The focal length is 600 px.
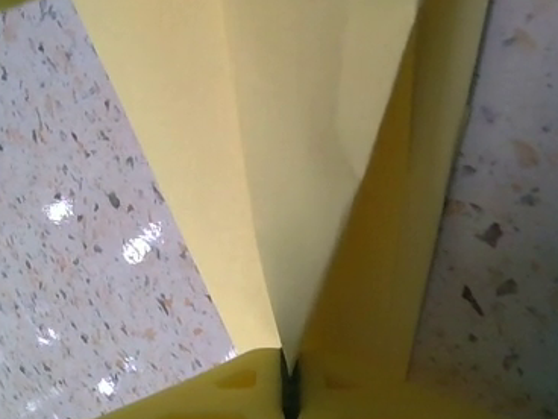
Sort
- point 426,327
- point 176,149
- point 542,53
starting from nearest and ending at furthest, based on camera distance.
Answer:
point 542,53 < point 426,327 < point 176,149

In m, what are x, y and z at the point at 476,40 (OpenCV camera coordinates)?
(0.023, -0.020, 0.067)

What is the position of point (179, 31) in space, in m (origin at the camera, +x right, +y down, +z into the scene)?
(-0.017, -0.030, 0.098)

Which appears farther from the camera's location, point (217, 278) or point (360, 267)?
point (217, 278)

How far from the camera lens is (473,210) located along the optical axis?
7.6 centimetres

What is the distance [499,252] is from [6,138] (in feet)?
0.410

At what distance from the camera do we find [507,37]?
0.066 meters

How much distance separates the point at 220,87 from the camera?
9.7 centimetres

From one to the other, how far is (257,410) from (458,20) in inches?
2.02

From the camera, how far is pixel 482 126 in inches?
2.81

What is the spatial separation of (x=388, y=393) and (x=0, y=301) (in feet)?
0.481

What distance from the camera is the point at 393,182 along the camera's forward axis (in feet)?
0.264

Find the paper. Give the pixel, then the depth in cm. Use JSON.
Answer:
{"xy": [311, 93], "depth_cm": 8.5}

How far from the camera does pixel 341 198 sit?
0.286ft

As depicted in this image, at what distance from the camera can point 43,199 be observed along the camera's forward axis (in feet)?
0.483

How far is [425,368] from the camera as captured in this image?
89 mm

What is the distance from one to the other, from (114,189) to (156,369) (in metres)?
0.042

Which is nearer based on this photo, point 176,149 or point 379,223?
point 379,223
